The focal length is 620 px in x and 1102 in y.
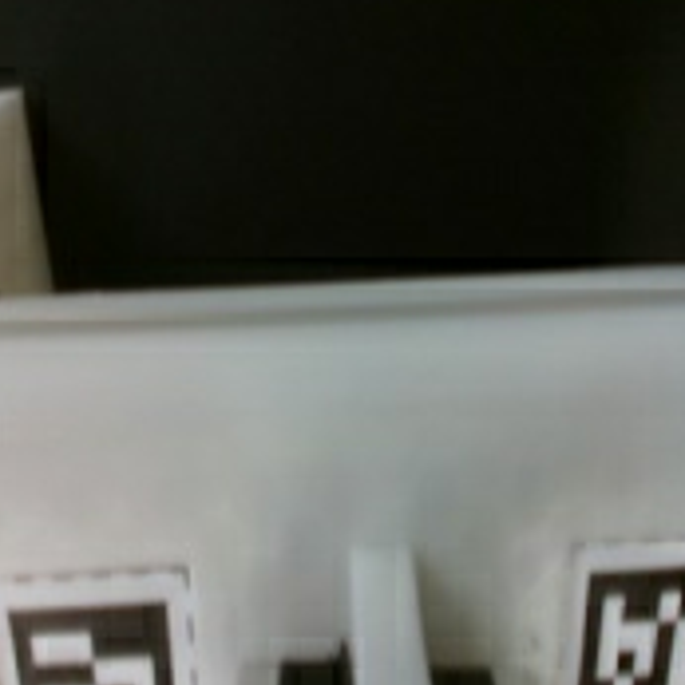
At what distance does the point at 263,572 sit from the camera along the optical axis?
0.346ft

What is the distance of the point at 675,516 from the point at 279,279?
78 millimetres

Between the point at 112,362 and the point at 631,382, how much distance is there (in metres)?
0.082

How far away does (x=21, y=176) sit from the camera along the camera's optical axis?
0.127 meters

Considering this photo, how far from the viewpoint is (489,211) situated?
0.127 m

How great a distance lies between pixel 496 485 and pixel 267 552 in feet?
0.128

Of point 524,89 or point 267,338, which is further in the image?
point 524,89

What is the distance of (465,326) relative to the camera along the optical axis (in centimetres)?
9.8

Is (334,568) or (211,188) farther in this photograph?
(211,188)

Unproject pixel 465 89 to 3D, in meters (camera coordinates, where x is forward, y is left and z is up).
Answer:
(0.122, -0.024, 0.028)

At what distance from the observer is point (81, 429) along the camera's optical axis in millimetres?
99

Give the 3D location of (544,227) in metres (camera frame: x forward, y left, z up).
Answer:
(0.127, -0.041, 0.013)

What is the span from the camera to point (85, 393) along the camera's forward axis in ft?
0.320

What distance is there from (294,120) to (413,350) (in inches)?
1.66

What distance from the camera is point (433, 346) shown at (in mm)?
98

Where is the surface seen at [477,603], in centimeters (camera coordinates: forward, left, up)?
(10.9, -2.3, -2.6)

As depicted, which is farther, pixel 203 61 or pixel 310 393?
pixel 203 61

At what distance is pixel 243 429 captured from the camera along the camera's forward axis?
10.0cm

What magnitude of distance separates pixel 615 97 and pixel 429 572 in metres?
0.063

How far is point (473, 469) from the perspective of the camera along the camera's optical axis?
103 mm

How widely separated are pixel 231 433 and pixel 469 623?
1.80 inches
